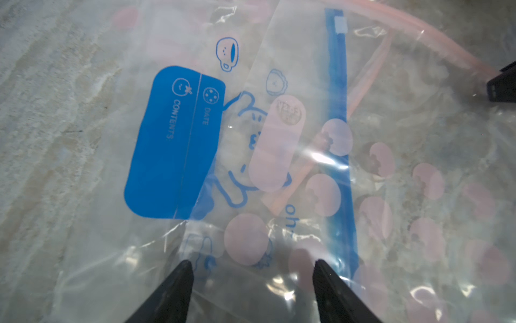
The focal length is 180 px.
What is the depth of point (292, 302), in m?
0.102
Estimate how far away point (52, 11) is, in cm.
14.7
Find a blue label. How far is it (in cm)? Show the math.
Location: (180, 128)
Edge pixels: (158, 217), (195, 71)
Size in the image = sqrt((195 - 158)^2 + (217 - 71)^2) = 151 px
True size: about 10.1 cm
Distance from the camera = focal length * true size / size in the image = 180 * 10.1 / 151 = 12.0 cm
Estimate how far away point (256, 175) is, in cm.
12.1
